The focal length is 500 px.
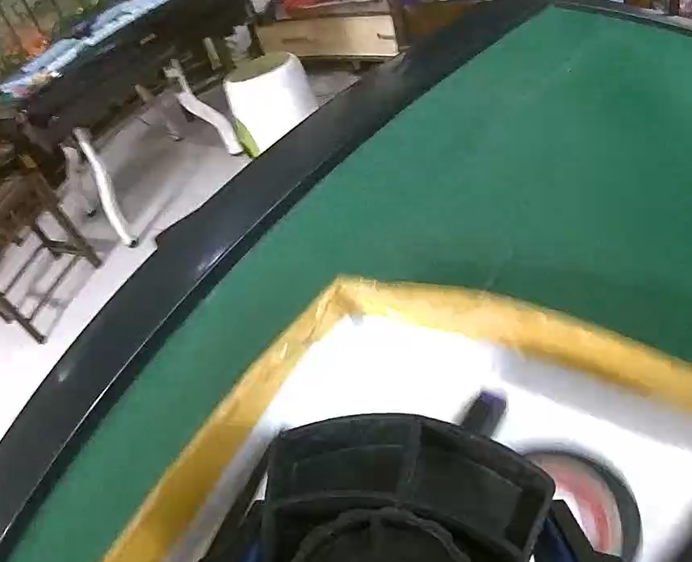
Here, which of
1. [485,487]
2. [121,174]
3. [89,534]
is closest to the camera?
[485,487]

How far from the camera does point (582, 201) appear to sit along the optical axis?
0.823 ft

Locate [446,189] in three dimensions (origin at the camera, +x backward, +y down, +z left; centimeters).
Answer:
(-28.1, -5.4, -5.7)

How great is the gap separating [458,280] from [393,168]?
0.107m

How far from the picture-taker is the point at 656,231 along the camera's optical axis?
22.4 cm

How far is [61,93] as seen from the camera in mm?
1186

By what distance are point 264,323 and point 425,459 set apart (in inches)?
6.02

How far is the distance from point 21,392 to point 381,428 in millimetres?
1793

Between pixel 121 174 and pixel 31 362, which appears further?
pixel 121 174

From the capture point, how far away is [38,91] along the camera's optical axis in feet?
3.681

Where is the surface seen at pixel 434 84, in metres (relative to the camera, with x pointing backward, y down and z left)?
(-0.382, -0.163, -0.067)

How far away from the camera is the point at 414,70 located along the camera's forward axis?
40.7 centimetres

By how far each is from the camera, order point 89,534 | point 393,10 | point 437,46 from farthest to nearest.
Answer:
1. point 393,10
2. point 437,46
3. point 89,534

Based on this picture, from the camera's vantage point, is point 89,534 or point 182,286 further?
point 182,286

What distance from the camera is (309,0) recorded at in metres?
2.213

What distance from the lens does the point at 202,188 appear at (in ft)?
6.120

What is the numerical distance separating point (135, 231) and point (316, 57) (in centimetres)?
119.3

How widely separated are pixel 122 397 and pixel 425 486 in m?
0.194

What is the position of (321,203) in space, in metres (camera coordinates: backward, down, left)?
(-0.299, -0.047, 0.015)

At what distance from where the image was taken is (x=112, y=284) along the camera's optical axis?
1.644 m

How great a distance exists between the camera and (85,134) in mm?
1530

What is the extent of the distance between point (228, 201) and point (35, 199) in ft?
6.143
